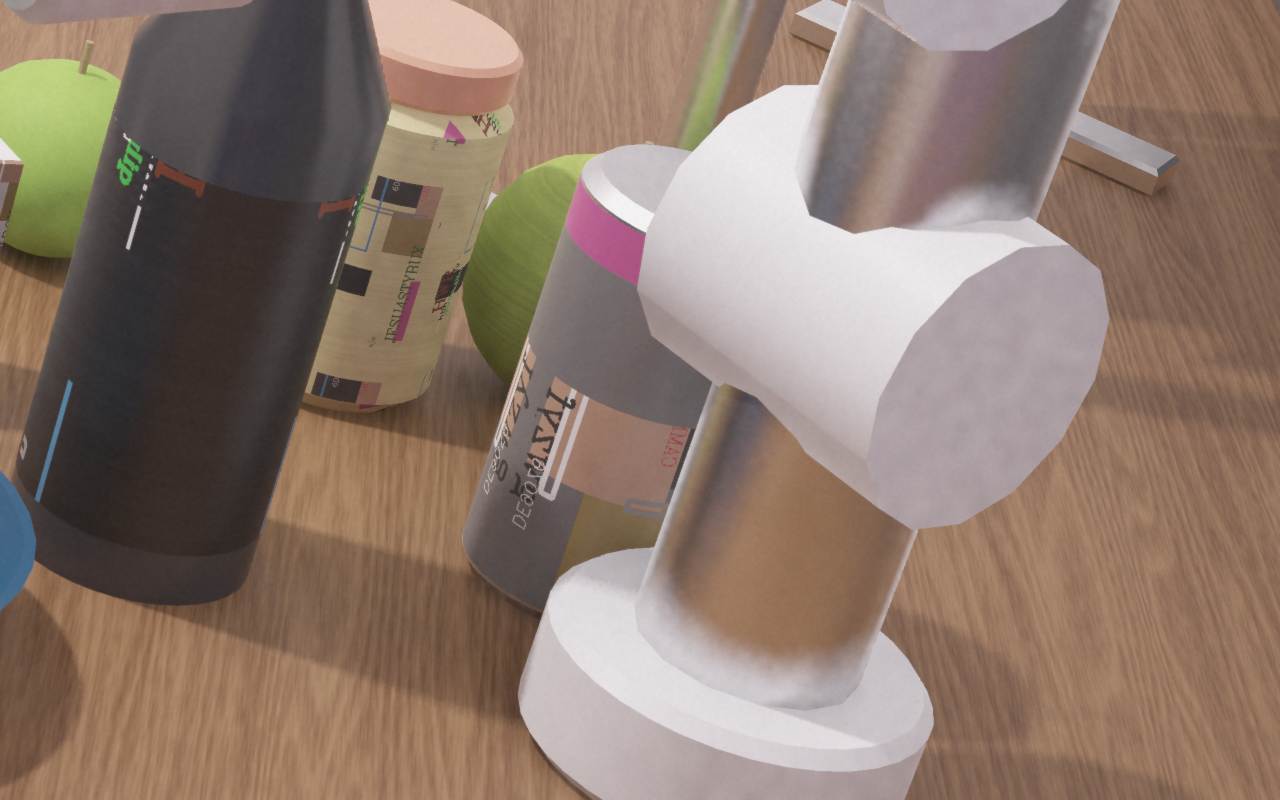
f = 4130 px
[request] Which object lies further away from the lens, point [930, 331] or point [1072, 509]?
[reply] point [1072, 509]
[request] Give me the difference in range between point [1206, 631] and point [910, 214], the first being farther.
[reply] approximately 266 millimeters
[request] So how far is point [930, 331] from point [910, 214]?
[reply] approximately 31 millimeters
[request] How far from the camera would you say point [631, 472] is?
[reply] approximately 1102 millimeters
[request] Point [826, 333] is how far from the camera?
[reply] approximately 989 millimeters
